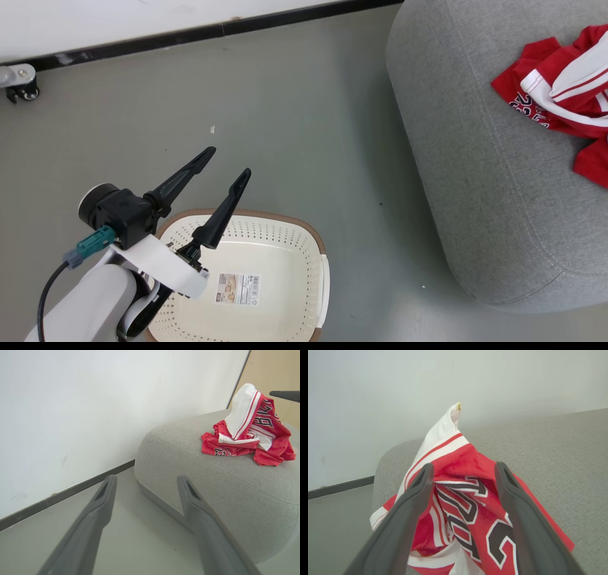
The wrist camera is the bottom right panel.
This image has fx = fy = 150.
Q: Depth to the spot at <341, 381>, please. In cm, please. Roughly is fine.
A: 43 cm.
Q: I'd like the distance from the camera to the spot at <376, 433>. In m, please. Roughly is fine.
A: 0.59 m.
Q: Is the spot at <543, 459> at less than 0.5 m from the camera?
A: Yes.
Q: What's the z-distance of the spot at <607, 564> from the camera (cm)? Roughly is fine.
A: 21 cm.
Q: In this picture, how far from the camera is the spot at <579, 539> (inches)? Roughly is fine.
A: 9 in.
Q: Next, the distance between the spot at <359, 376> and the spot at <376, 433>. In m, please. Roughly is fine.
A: 0.21 m.
